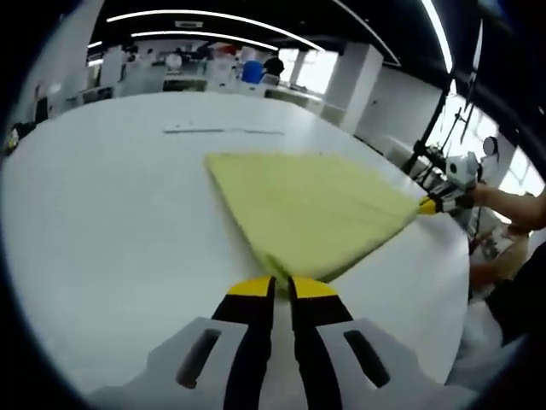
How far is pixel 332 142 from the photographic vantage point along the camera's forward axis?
52.9cm

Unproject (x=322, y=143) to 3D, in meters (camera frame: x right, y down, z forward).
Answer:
(0.117, -0.159, 0.478)

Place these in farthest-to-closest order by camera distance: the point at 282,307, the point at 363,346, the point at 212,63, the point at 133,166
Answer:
the point at 212,63 > the point at 133,166 > the point at 282,307 > the point at 363,346

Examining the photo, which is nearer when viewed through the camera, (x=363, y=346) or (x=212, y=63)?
(x=363, y=346)

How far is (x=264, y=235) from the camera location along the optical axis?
162 mm

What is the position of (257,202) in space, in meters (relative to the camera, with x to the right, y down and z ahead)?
(-0.025, 0.002, 0.195)

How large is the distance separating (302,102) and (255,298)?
10.258 feet

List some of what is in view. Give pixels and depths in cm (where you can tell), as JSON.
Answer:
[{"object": "big white table", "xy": [102, 222]}, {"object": "pale yellow garment", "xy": [311, 209], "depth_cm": 21.3}]

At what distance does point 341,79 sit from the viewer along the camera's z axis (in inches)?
143.62

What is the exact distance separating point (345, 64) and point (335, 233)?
5.030m

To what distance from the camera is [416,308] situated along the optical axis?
135mm

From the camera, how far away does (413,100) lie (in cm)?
311.6

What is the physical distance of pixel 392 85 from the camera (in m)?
3.416

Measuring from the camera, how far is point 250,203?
0.191 metres

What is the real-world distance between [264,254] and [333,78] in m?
5.146

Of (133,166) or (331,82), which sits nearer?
(133,166)

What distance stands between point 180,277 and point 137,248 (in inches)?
1.89

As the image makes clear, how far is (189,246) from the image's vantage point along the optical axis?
0.135m
